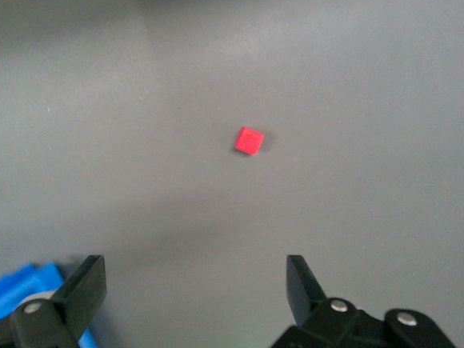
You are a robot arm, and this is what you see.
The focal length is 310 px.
[request] Looking at the picture, what's the actual width of the red cube @ [250, 140]? Measure in inches.
[reply] 1.6 in.
[request] what depth is the red cube @ [250, 140] at
Measure in inches.
[reply] 21.2 in.
